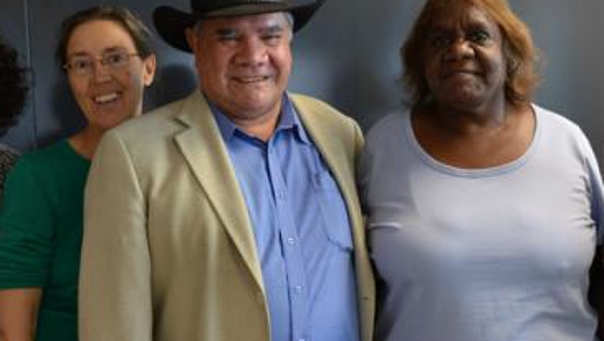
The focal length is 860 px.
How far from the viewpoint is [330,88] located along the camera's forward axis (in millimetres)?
2841

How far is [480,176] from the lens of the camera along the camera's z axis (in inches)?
70.4

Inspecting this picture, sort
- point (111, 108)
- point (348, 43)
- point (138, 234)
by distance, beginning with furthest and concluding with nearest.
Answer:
point (348, 43), point (111, 108), point (138, 234)

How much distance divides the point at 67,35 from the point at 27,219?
0.55 metres

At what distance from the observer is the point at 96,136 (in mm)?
2028

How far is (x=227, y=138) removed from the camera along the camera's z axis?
177cm

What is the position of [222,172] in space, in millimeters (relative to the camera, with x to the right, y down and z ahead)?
(-155, 6, 1698)

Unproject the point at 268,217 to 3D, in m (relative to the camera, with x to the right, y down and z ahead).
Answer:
(-0.07, 0.10, 1.73)

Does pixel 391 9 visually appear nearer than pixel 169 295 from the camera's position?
No

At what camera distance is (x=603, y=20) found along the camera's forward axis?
116 inches

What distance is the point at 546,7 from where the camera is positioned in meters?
2.92

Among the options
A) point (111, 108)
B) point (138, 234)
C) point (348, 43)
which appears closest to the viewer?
point (138, 234)

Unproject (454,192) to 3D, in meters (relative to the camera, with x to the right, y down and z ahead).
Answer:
(0.32, 0.05, 1.78)

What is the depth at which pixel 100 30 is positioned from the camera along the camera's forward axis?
213 cm

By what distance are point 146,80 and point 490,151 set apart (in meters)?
0.89

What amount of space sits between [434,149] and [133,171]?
0.65 m

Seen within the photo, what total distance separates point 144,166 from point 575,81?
1792 millimetres

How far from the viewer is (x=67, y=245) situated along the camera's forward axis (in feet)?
6.11

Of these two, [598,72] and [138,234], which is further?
[598,72]

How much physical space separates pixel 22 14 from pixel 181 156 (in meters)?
1.27

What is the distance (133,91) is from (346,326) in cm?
80

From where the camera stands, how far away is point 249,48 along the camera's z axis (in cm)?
176
